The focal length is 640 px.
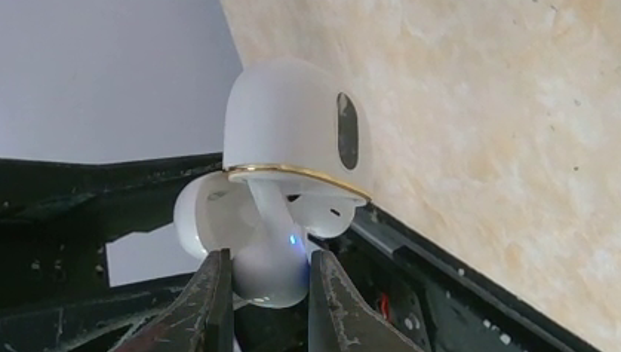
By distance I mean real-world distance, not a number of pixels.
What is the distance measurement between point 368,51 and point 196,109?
42.2 centimetres

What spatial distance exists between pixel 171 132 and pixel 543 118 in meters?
0.59

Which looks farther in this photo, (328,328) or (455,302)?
(455,302)

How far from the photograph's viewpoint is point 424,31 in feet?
1.14

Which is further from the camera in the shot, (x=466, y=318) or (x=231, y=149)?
(x=466, y=318)

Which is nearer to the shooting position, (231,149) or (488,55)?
(231,149)

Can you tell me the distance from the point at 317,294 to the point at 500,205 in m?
0.26

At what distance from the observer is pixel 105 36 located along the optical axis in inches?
29.21

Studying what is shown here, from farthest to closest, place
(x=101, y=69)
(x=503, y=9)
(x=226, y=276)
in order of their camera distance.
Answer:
(x=101, y=69) → (x=503, y=9) → (x=226, y=276)

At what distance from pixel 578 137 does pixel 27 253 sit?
217mm

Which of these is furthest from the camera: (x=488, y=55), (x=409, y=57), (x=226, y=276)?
(x=409, y=57)

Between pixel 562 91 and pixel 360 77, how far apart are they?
200 mm

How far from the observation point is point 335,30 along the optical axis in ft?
1.50

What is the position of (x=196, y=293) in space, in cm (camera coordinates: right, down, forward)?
(-2.0, 2.0, 11.1)

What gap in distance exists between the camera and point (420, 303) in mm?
504

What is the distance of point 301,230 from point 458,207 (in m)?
0.27

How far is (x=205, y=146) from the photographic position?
0.82 m

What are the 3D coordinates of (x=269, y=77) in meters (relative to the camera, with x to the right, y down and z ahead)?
(-0.010, -0.022, 0.146)

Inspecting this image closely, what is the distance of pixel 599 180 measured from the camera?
269mm

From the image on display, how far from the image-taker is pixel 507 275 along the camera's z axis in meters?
0.38

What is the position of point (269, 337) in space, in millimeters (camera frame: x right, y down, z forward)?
(-35, 133, 527)

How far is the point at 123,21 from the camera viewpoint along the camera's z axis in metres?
0.74

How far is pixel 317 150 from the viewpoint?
14.1 centimetres
